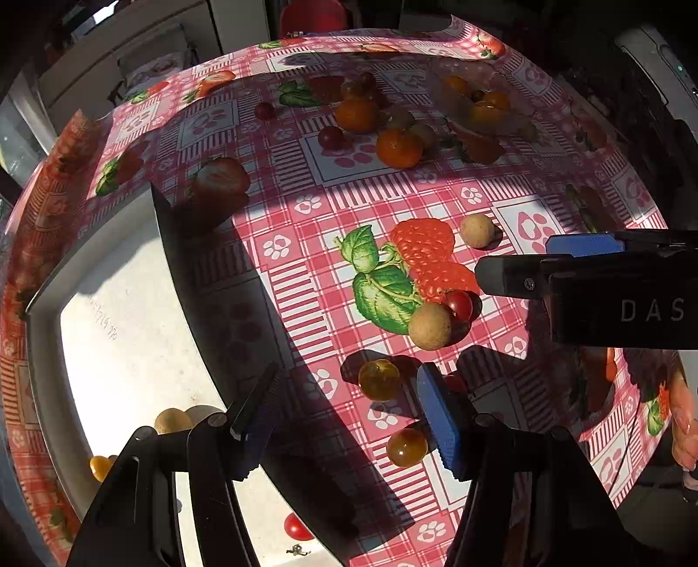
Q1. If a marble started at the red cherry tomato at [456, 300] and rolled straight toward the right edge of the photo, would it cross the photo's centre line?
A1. no

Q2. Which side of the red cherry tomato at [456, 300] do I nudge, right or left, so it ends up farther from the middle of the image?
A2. left

